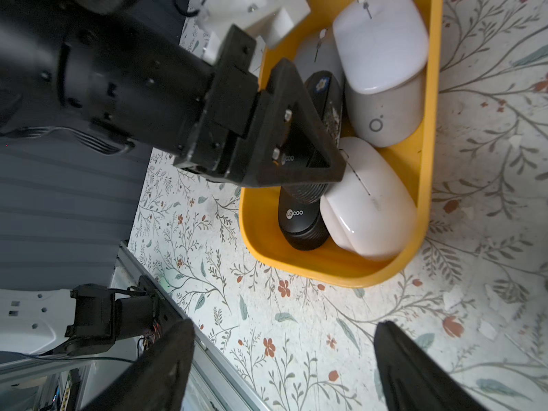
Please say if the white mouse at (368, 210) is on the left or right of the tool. right
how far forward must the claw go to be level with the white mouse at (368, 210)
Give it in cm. 8.7
